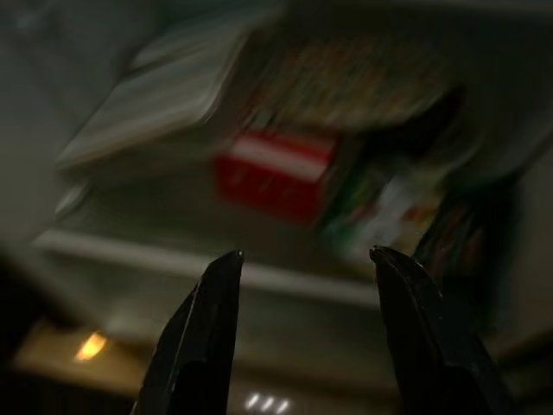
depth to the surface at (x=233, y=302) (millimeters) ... 89
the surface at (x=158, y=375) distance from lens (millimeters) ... 65
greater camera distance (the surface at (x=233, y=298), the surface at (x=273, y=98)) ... surface at (x=273, y=98)
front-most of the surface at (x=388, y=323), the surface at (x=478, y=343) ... surface at (x=478, y=343)
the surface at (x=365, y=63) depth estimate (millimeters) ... 351
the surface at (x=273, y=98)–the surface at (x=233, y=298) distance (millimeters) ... 292
